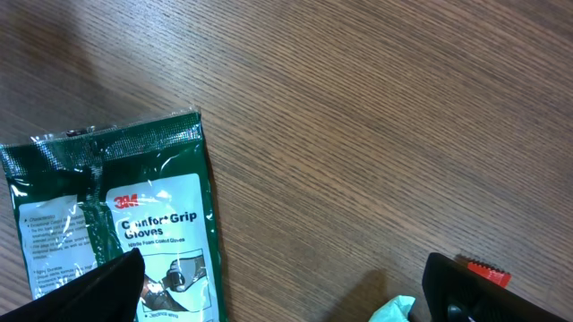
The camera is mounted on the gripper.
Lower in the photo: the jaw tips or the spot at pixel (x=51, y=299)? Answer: The spot at pixel (x=51, y=299) is lower in the photo.
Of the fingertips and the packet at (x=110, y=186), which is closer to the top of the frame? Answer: The packet at (x=110, y=186) is closer to the top edge than the fingertips.
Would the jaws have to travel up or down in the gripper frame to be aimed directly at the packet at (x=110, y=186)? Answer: Move the gripper down.
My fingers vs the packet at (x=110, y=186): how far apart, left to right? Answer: Approximately 112 mm left.
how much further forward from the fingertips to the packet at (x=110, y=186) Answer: That'd be 89 mm.
